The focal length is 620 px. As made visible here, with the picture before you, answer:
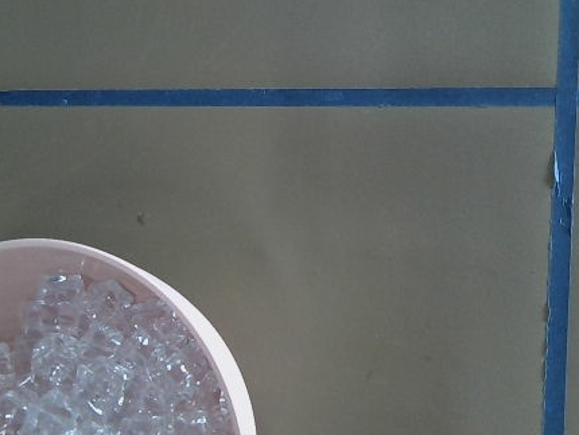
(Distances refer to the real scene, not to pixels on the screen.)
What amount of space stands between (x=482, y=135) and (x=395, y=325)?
112mm

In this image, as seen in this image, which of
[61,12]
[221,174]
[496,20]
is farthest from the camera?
[61,12]

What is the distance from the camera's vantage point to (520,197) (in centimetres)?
32.4

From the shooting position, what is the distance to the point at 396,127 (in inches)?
13.49

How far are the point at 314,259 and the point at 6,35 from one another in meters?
0.25

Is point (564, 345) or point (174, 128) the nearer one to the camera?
point (564, 345)

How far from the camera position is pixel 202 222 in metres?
0.36

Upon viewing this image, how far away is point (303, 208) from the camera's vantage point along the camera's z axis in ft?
1.15

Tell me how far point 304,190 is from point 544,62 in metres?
0.14

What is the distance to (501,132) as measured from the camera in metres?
0.33

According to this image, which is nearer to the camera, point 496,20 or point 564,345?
point 564,345

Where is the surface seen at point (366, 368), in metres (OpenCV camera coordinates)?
(0.042, 0.082, 0.336)

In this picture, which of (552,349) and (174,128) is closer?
(552,349)

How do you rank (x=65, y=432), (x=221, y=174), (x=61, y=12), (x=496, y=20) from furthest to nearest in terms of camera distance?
(x=61, y=12), (x=221, y=174), (x=496, y=20), (x=65, y=432)

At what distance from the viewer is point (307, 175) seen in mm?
353

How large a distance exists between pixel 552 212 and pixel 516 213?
0.02 metres

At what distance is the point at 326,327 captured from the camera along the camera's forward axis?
34.3cm

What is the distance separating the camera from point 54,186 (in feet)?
1.28

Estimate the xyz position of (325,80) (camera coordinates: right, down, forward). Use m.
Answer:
(0.020, -0.078, 0.355)

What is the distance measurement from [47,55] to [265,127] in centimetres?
15.3

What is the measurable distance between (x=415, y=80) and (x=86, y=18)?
209 millimetres

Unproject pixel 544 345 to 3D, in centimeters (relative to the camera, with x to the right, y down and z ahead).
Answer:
(13.1, 6.6, 31.5)

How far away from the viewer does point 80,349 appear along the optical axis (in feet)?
1.07
